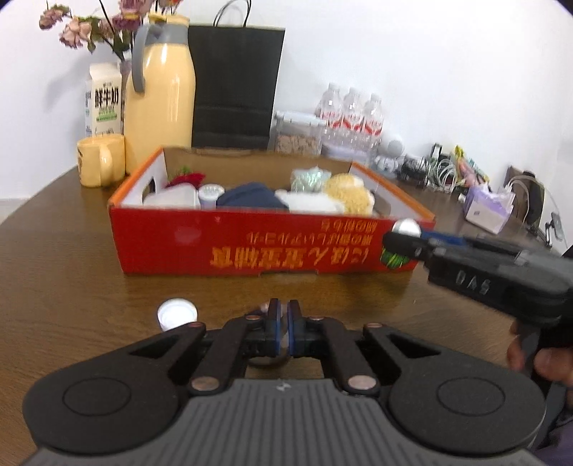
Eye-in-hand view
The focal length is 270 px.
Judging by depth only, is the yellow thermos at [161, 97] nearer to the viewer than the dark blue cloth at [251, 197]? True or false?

False

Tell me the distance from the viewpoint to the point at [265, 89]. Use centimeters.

It's 52.6 centimeters away.

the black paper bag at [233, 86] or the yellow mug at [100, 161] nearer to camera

It looks like the yellow mug is nearer.

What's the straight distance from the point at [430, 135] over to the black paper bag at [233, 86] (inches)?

Looks like 25.5 inches.

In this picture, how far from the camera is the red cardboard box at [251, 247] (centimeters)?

The depth is 23.1 centimeters.

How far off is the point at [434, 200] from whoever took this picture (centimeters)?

Roughly 62.0 centimeters.

